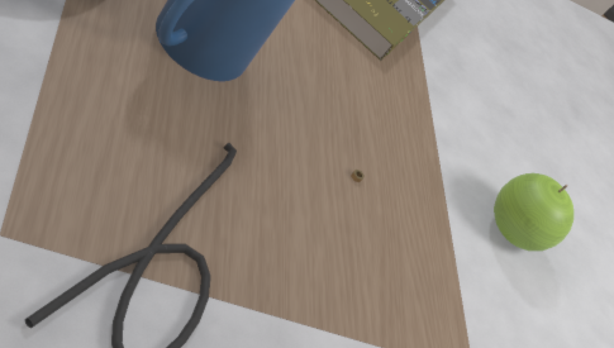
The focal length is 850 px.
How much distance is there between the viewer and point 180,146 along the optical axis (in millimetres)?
637

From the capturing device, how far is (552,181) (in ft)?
2.501

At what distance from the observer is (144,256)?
1.815 feet

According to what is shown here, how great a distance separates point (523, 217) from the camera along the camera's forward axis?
745 millimetres

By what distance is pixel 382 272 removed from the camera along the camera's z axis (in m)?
0.672

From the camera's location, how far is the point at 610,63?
1.160 meters

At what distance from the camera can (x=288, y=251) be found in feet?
2.071

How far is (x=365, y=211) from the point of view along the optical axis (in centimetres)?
70.4
